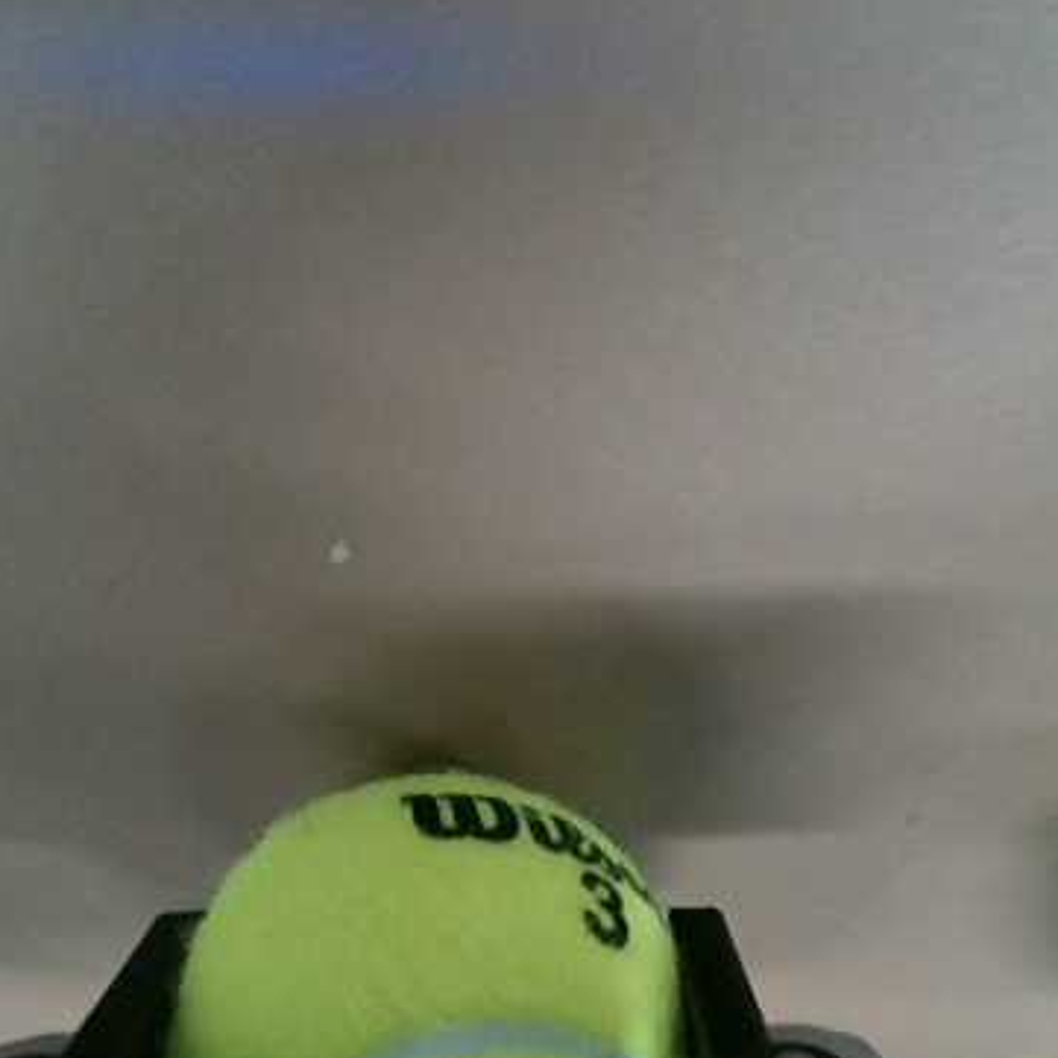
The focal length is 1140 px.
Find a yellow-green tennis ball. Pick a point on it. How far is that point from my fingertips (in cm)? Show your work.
Where the fingertips would meet: pixel (439, 956), depth ≈ 16.4 cm
Yellow-green tennis ball: pixel (426, 1038), depth ≈ 11.1 cm
Forward = object depth - fingertip depth = 11.1 - 16.4 = -5.3 cm
Right of the fingertips ≈ 0.2 cm
Down from the fingertips ≈ -1.1 cm
Total distance = sqrt(forward^2 + right^2 + down^2) = sqrt((-5.3)^2 + 0.2^2 + (-1.1)^2) = 5.4 cm
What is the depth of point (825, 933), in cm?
17.7
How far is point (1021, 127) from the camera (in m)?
0.103
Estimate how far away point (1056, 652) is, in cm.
14.1
